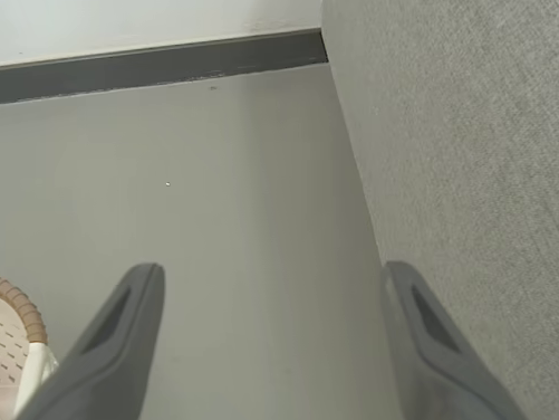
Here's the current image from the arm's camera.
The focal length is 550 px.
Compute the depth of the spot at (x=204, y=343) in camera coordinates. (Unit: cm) 48.3
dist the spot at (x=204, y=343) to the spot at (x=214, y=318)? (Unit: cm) 2.6
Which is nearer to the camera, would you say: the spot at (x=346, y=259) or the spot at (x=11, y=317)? spot at (x=11, y=317)
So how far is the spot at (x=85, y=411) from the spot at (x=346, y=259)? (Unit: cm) 46.3
